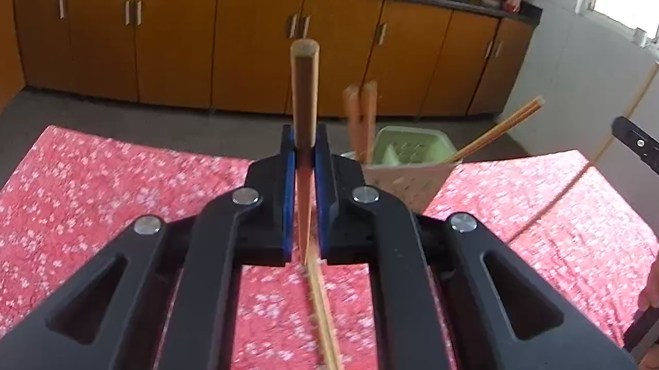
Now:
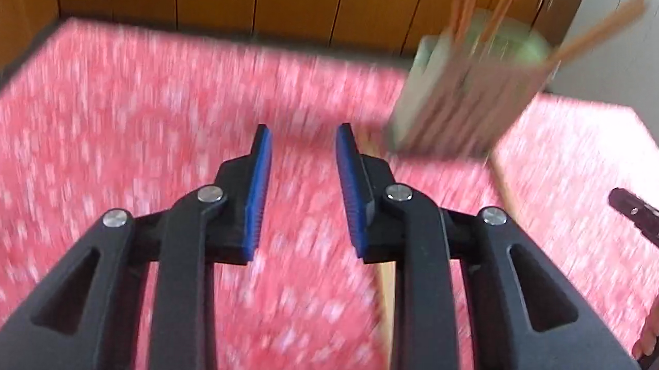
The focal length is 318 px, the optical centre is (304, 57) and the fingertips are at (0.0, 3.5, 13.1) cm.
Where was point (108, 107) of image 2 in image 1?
[95, 204]
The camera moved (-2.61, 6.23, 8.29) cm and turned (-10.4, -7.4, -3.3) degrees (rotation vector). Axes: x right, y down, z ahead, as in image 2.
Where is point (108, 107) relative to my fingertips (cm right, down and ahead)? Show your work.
In image 1: (95, 204)
Lens distortion: too large to triangulate
Estimated depth ≈ 29.3 cm
Right of the camera ≈ -21.1 cm
Down from the camera ≈ 5.5 cm
From the fingertips = (right, down, depth) − fingertips = (-21.1, 5.5, 29.3) − (0.0, 3.5, 13.1) = (-21.1, 2.0, 16.2) cm
Between the fingers? no
